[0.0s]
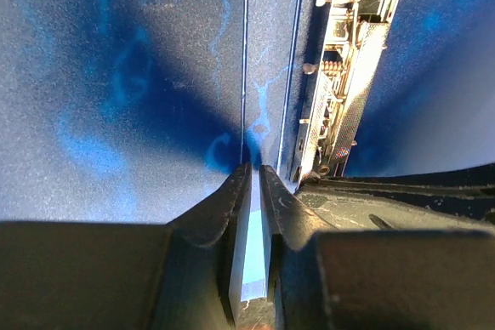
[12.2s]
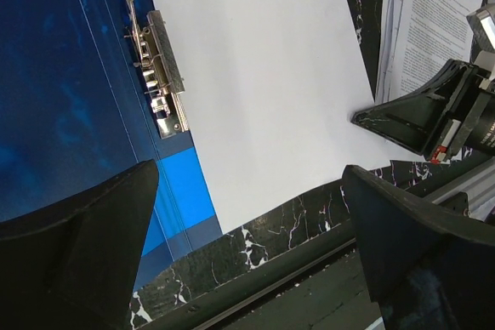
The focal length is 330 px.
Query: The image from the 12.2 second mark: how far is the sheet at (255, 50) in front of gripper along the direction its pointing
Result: Approx. 203 millimeters
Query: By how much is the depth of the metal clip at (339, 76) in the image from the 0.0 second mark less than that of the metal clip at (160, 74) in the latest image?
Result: 154 millimeters
